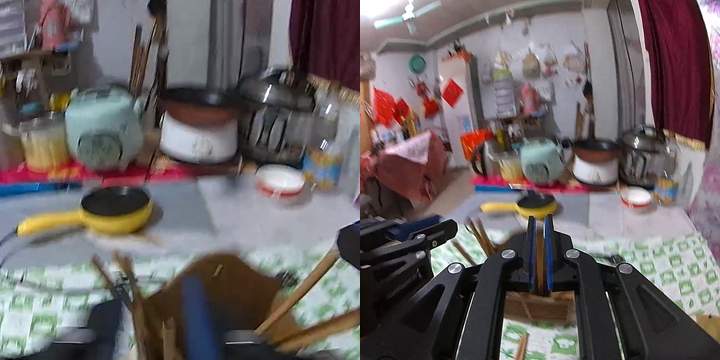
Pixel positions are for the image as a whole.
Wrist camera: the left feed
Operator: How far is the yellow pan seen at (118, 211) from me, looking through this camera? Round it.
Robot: around 0.58 m
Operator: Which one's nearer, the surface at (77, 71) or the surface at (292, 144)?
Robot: the surface at (292, 144)
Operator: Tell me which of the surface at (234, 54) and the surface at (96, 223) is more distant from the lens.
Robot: the surface at (234, 54)
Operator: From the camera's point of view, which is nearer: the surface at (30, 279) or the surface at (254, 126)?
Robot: the surface at (30, 279)
